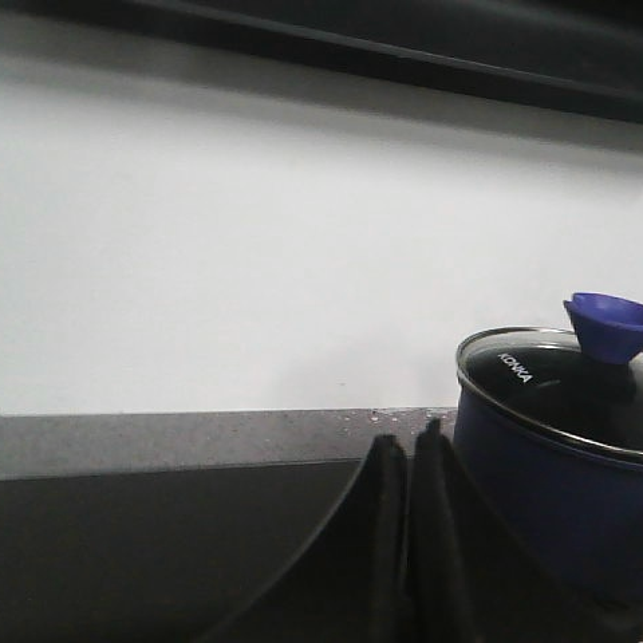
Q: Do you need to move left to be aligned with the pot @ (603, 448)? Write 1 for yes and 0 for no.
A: 0
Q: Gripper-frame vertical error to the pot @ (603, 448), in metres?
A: 0.100 m down
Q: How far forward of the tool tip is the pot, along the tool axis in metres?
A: 0.161 m
